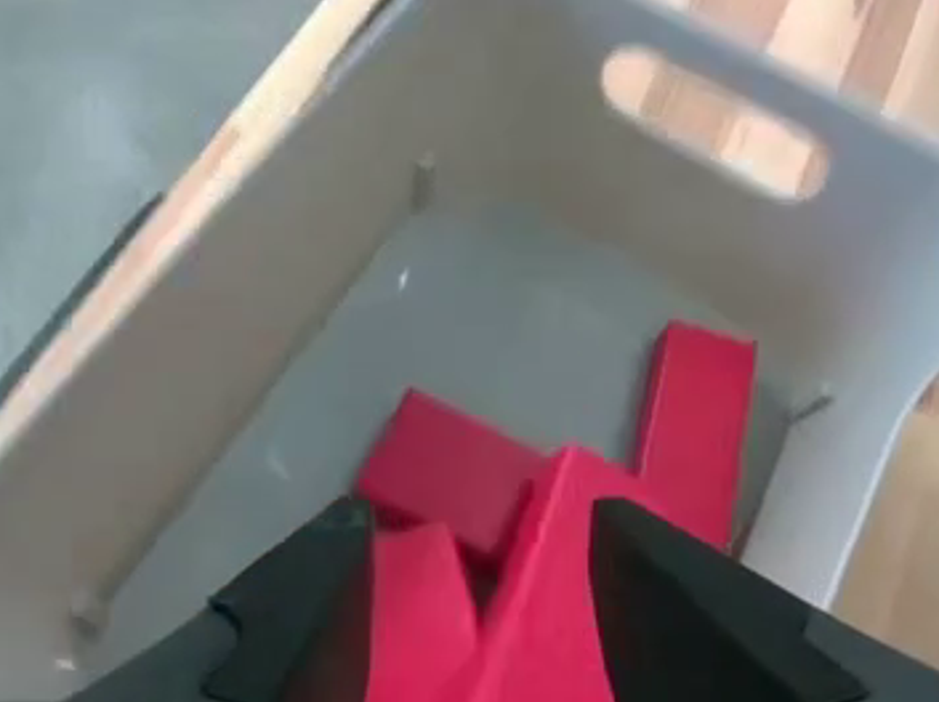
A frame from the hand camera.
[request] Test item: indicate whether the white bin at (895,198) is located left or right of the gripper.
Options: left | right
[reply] right
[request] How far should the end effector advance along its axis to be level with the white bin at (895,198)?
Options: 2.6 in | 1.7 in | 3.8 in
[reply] 3.8 in
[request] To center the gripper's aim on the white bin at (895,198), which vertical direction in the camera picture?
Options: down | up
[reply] up
